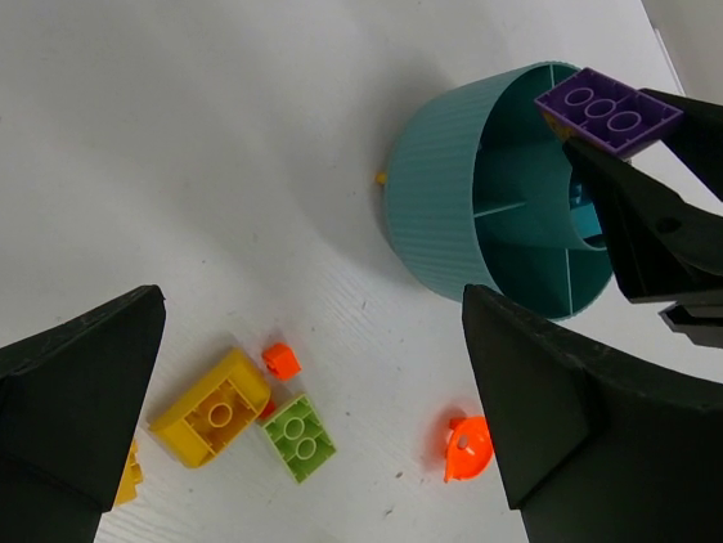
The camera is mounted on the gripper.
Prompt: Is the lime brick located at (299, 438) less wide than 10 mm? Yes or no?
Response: no

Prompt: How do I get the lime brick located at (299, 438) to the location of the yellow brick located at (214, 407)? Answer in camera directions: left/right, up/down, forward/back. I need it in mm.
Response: left: 43 mm, up: 28 mm, back: 31 mm

